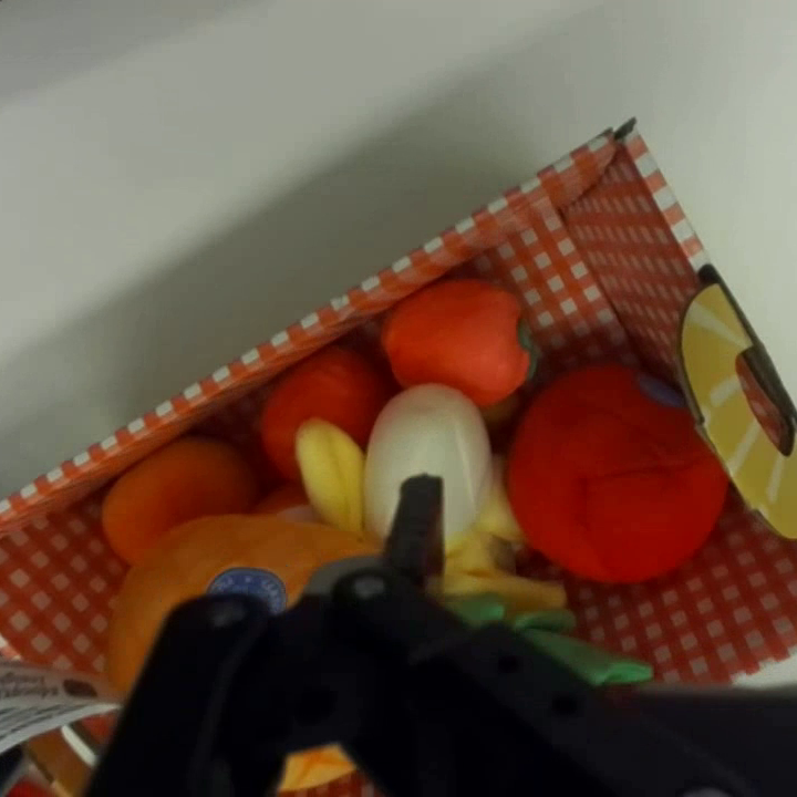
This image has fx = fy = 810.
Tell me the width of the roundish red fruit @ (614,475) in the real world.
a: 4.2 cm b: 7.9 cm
b
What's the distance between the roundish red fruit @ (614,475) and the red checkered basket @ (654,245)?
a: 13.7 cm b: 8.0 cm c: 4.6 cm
b
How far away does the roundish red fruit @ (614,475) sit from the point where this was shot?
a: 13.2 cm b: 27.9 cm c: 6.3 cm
b
